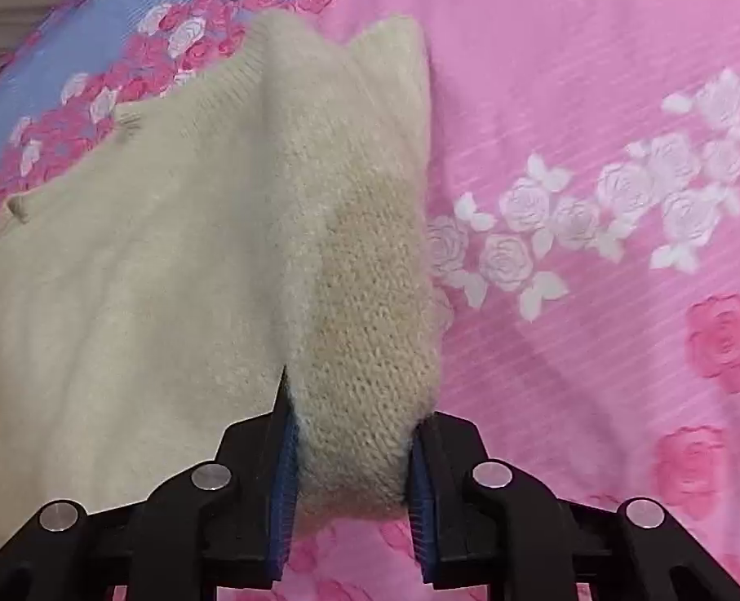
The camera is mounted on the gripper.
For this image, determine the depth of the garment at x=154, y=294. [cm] The range from the camera to the garment at x=154, y=294 is 23.7cm.
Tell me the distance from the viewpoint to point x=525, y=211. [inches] From the lens, point x=525, y=211 is about 8.0in away.
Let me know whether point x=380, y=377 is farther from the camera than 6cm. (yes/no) Yes.
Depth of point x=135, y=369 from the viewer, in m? Seen from the camera, point x=135, y=369 lies at a depth of 0.223m.
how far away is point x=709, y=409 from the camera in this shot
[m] The distance from the camera to point x=709, y=409 is 0.157m.
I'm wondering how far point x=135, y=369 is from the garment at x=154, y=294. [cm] In the real scene, the garment at x=154, y=294 and point x=135, y=369 are separated by 3.9cm, point to point.
